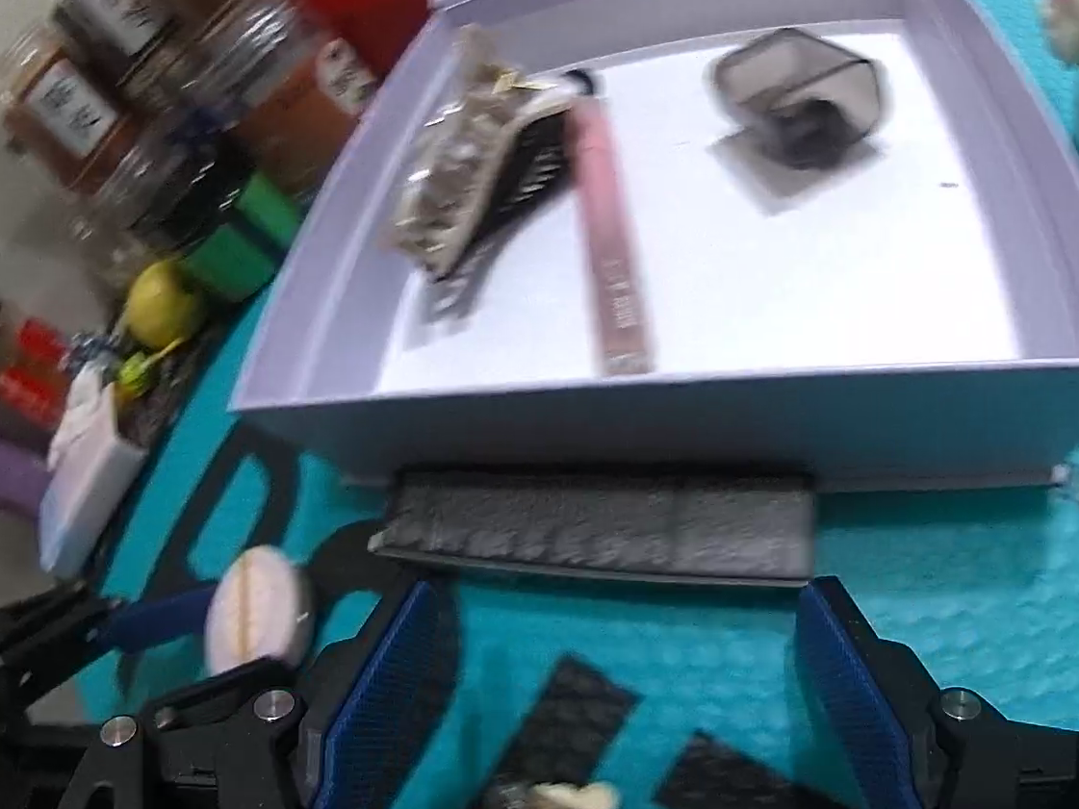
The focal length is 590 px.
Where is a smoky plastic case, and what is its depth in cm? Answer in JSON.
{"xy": [799, 103], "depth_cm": 15.6}
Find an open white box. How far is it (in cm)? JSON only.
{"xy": [727, 420], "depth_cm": 11.3}
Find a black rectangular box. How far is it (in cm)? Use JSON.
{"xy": [602, 526], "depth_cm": 13.7}
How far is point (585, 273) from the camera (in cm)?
19.1
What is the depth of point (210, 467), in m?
0.231
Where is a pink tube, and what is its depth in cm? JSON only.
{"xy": [616, 247], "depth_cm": 17.8}
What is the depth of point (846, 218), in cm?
16.9
